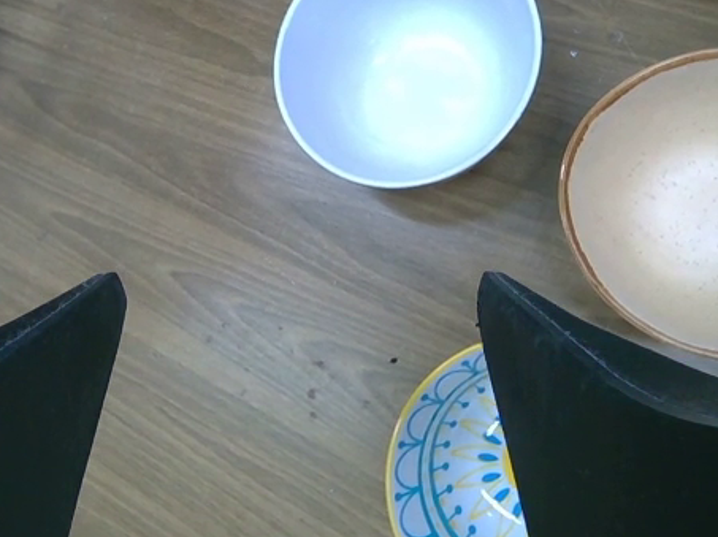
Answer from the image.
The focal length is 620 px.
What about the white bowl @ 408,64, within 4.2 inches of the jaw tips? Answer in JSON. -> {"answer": false}
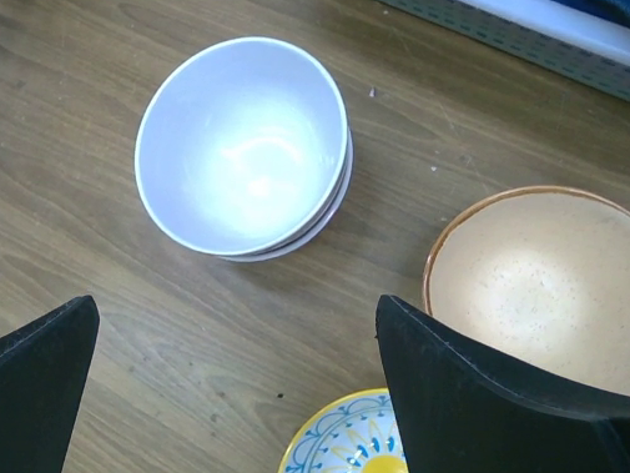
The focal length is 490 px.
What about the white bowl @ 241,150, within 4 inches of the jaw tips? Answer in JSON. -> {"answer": false}
